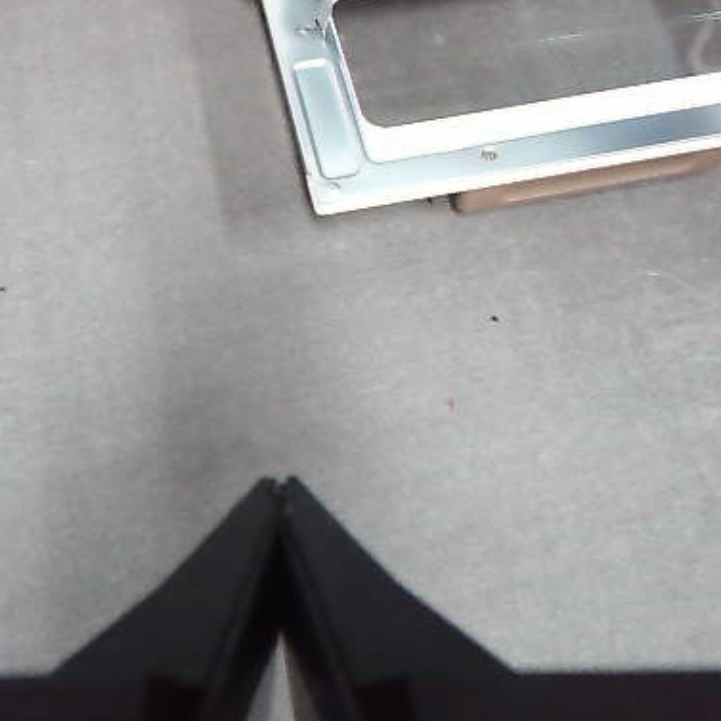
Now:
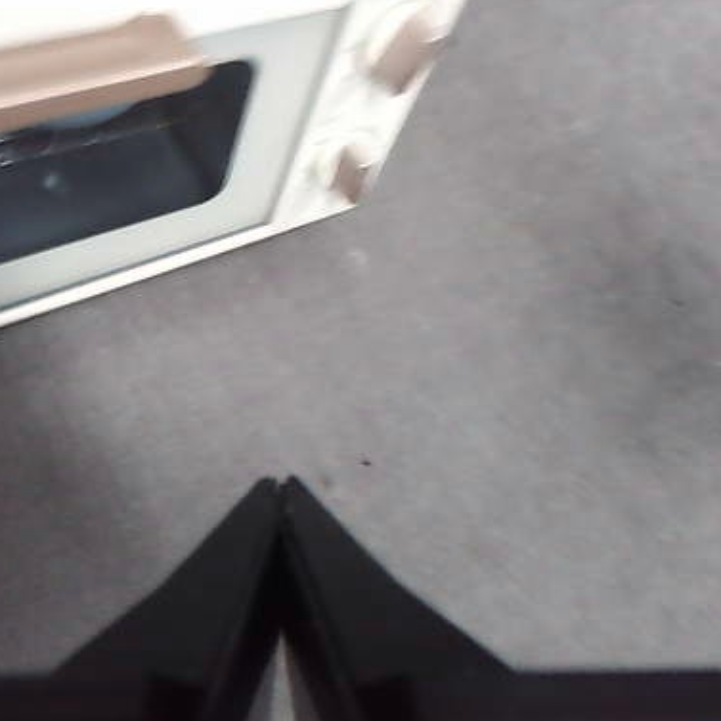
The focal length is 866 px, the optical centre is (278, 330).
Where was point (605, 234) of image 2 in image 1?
out of view
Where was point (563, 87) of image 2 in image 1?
out of view
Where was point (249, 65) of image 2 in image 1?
out of view
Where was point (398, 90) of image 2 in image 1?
out of view
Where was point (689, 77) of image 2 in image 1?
out of view
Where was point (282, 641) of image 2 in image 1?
on the gripper
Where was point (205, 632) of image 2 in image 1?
on the gripper
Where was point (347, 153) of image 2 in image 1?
out of view
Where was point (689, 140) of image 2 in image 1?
out of view
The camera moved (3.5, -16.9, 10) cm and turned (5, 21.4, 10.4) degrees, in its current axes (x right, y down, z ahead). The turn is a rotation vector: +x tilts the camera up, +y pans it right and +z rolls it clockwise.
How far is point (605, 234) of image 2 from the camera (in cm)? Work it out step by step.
Same point in image 1: out of view, so can't triangulate
Depth ~ 57.0 cm
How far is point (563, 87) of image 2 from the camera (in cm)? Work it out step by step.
Same point in image 1: out of view, so can't triangulate
Depth ~ 64.2 cm
